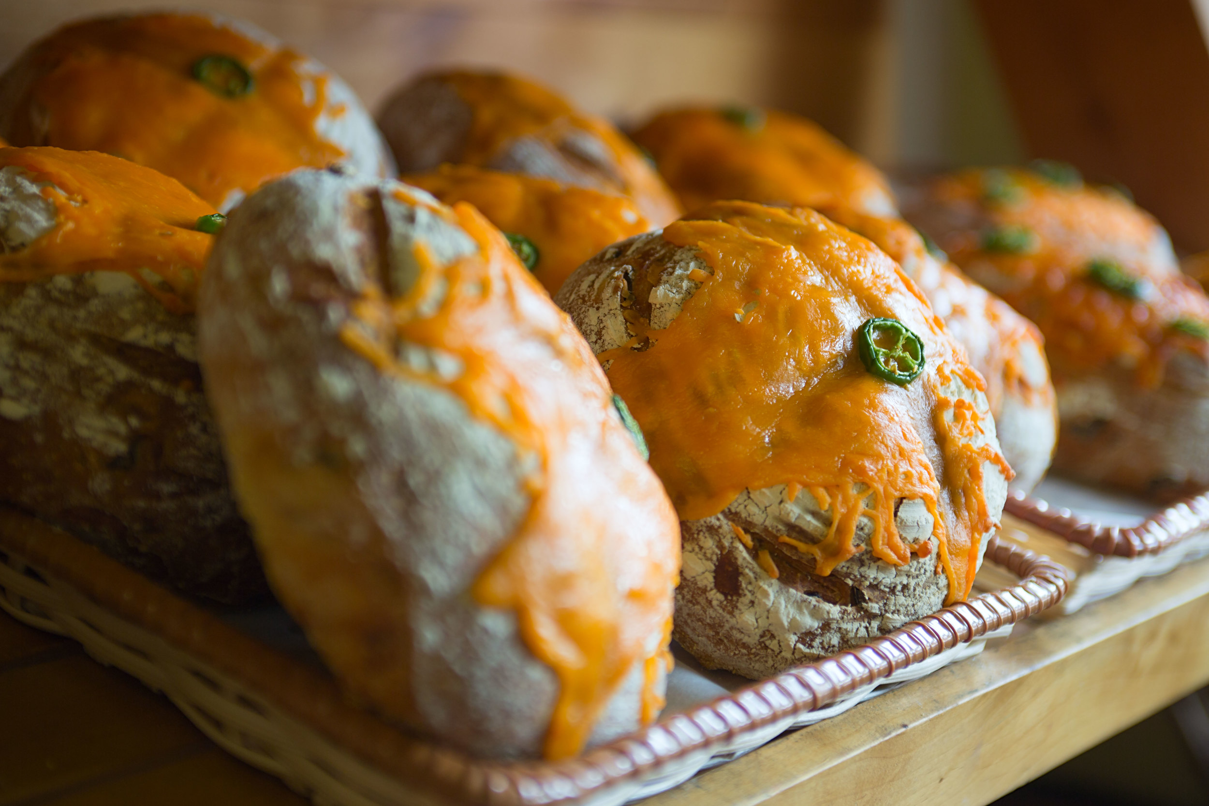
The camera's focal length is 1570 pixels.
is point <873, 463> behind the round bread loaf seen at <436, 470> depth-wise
yes
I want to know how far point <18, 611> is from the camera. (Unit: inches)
25.0 inches
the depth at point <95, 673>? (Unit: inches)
24.1 inches
